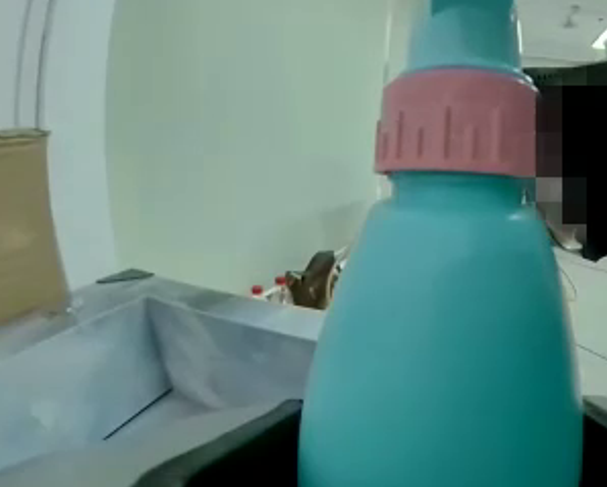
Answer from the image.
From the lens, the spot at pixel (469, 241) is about 5.8 cm away.
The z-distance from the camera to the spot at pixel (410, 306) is 6.2 cm.
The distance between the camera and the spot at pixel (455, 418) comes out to 5.3 cm.
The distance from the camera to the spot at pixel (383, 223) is 7.3 cm.
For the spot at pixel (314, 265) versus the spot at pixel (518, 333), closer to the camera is the spot at pixel (518, 333).
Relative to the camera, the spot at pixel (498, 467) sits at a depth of 4.9 cm.
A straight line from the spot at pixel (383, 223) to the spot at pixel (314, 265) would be 118.1 cm long.
